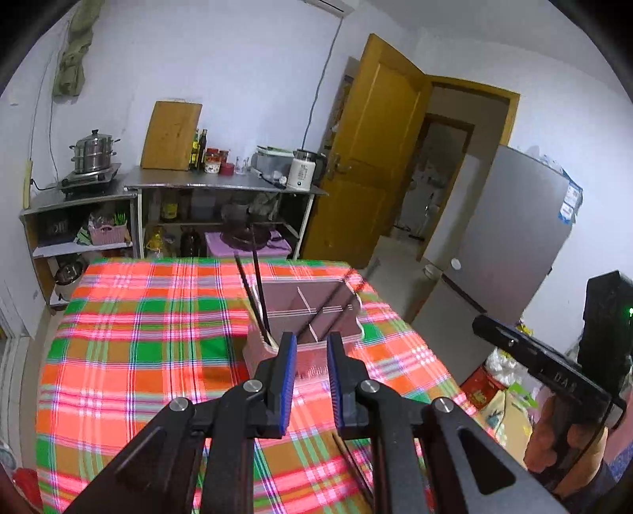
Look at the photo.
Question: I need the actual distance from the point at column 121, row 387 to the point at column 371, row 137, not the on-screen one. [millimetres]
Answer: 1875 millimeters

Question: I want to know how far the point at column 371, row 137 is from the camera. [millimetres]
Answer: 1528 millimeters

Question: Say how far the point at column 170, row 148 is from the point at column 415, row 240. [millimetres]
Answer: 3768 millimeters

